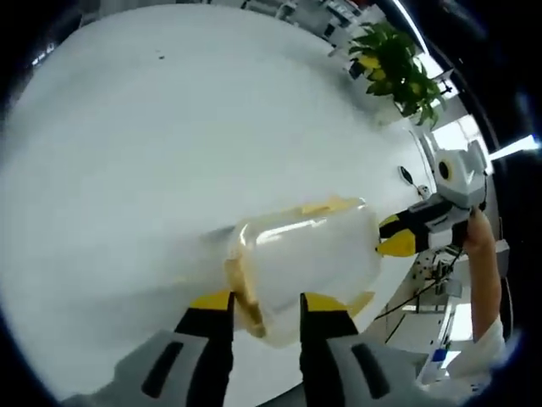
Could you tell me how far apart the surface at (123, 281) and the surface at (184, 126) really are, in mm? 190 millimeters
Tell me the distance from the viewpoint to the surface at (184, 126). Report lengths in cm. 18.8 centimeters
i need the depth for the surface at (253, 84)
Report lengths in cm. 25.9 centimeters
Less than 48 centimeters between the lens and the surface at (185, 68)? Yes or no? yes
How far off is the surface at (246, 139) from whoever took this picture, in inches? 8.8 inches
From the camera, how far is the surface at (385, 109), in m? 0.389 meters
